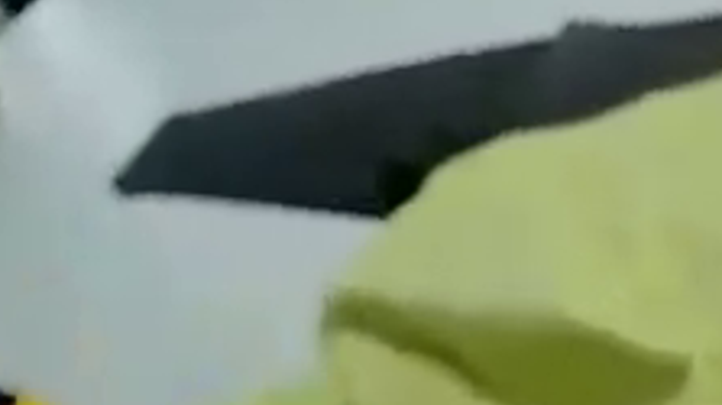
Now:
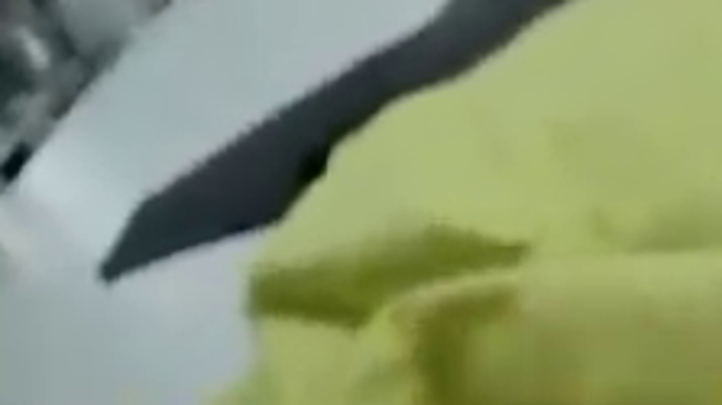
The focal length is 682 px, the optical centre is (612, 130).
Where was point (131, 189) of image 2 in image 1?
[158, 95]
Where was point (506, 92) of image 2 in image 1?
[623, 165]
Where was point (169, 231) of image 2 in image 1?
[204, 168]
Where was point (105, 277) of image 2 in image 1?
[120, 189]
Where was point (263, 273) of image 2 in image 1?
[354, 297]
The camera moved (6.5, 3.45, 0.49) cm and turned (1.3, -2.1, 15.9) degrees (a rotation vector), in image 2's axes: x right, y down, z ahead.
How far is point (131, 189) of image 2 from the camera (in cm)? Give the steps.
In image 1: (158, 95)
Lens distortion: too large to triangulate
Estimated depth ~ 49.4 cm
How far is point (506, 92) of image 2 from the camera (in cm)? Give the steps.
In image 1: (623, 165)
Lens distortion: small
Corrected for the turn = (623, 165) rotated by (-1.3, 2.1, -15.9) degrees = (659, 173)
Disparity in x = 659 - 506 = 153 px
Pixels from centre = 659 - 612 = 47 px
Depth = (focal length * move right - pixels from centre * move ahead) / disparity = (682 * 6.5 - 47 * 0.49) / 153 = (4433 - 23.03) / 153 = 4409.97 / 153 = 28.8 cm
